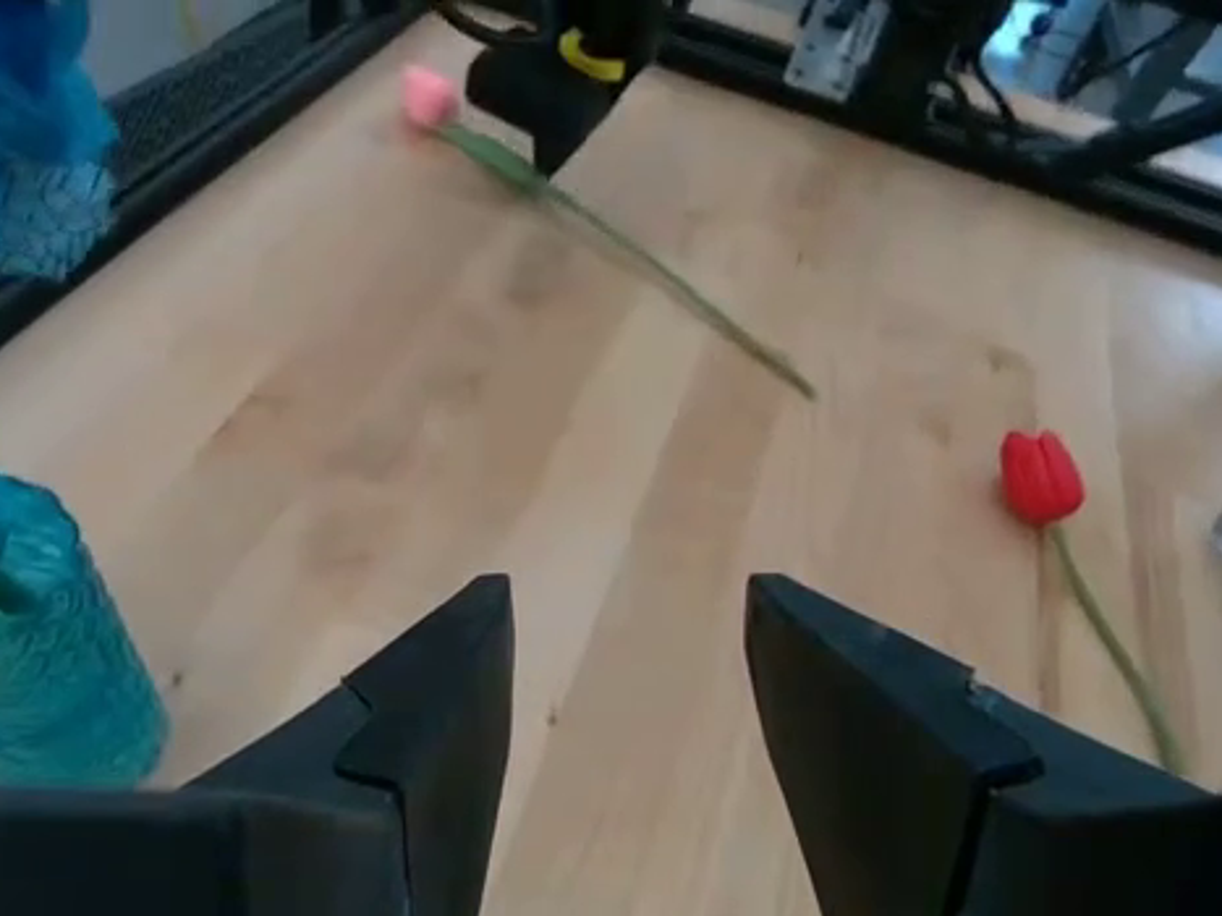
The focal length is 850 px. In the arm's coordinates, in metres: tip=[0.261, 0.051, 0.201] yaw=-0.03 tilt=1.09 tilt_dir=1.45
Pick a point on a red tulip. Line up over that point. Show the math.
Red tulip: pixel (1042, 477)
Going straight down, the gripper lands: below the image
Gap right in the image: about 0.259 m
Gap up in the image: about 0.214 m
Image right, in the arm's axes = (cos(yaw), sin(yaw)) = (cos(-0.03), sin(-0.03)) = (1.000, -0.030)
Image up, in the arm's axes = (-sin(yaw), cos(yaw)) = (0.030, 1.000)
Move = gap right * image right + gap up * image up = 0.259 * (1.000, -0.030) + 0.214 * (0.030, 1.000) = (0.265, 0.206) m
Target = tip + move = (0.261, 0.051) + (0.265, 0.206) = (0.526, 0.257) m
Distance to move = sqrt(0.265^2 + 0.206^2) = 0.336 m
Lined up before the move (within 0.02 m)? 0.336 >= 0.02, so no
